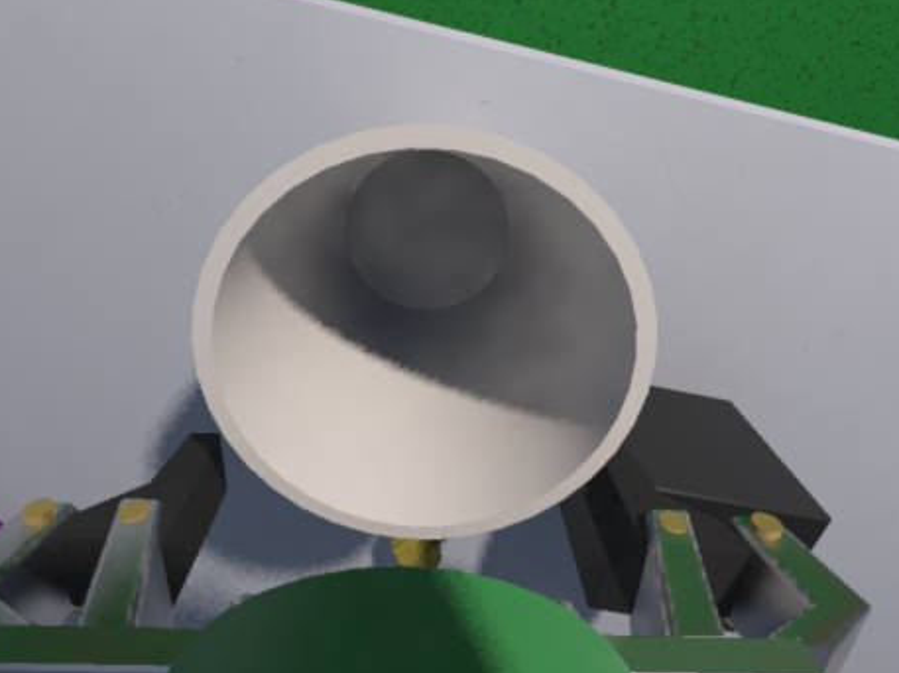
Work out how much the end effector should move sideways and vertically to point at the cup. In meters, please.
right 0.004 m, up 0.010 m

how far from the spot at (97, 467) are the gripper tips right now
[a] 0.228 m
[b] 0.047 m
[c] 0.135 m
[d] 0.080 m
[c] 0.135 m

How far ahead, along the approach direction, is the cup from the gripper fingers?
[a] 0.022 m
[b] 0.046 m
[b] 0.046 m

how far is the spot at (244, 38) off the gripper centerline, left or right?
[a] right 0.040 m
[b] left 0.040 m
[b] left 0.040 m

How far is the spot at (2, 256) from where the fingertips are?
[a] 0.063 m
[b] 0.136 m
[c] 0.293 m
[d] 0.634 m
[b] 0.136 m

How much further along its pointing direction must the tool tip go to reach the level of the spot at (244, 38)?
[a] 0.062 m
[b] 0.033 m
[c] 0.115 m
[a] 0.062 m

